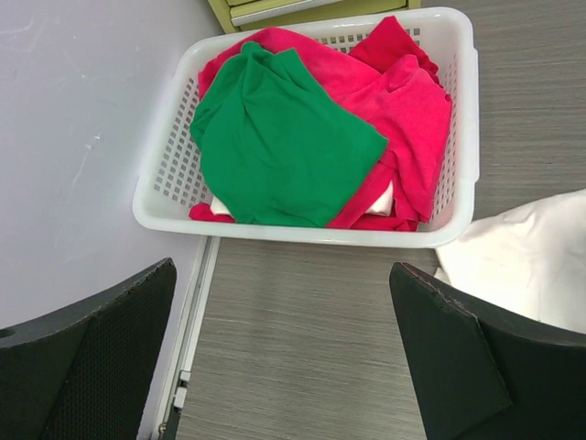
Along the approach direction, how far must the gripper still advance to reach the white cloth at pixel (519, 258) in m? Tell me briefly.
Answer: Still 0.100 m.
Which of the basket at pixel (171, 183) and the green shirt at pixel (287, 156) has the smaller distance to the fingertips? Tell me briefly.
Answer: The green shirt sits closer.
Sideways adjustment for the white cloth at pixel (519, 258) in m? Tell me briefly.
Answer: 0.212 m right, approximately.
